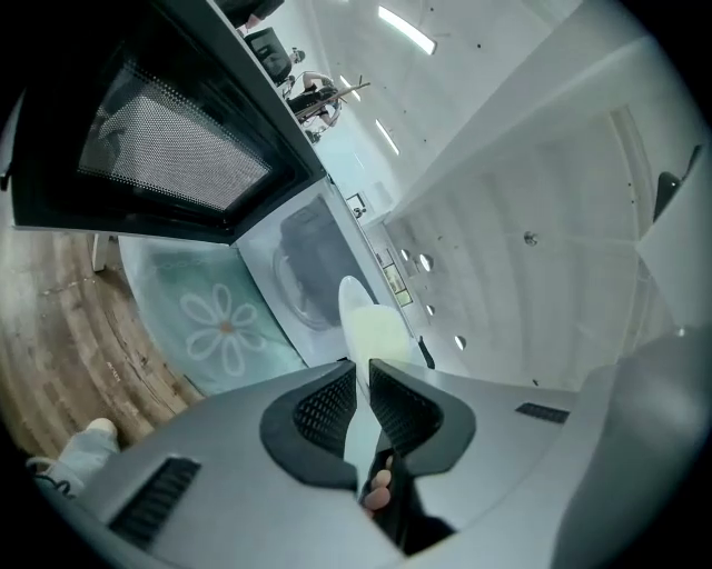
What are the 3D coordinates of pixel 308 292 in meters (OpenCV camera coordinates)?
(-0.108, 0.023, 0.366)

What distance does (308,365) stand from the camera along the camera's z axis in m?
0.35

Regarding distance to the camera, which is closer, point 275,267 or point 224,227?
point 224,227

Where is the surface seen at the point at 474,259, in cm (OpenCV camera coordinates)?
(284.6, -56.2, 359.1)

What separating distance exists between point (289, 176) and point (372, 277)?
20.9cm

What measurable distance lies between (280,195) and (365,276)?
19.7 centimetres

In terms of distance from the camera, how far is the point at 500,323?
3524 millimetres

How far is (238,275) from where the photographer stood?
0.994 ft

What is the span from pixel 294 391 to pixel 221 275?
301mm

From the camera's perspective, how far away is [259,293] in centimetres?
33.9

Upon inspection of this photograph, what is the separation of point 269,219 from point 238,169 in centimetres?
12.7

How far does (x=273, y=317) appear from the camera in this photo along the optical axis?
0.34 meters

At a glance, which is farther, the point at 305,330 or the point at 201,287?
the point at 305,330

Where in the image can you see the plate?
(352, 293)

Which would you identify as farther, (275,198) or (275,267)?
(275,267)

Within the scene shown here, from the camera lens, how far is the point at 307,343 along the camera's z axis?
0.35 metres

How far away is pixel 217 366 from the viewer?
0.598ft

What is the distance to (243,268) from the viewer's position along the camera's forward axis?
32.1 centimetres
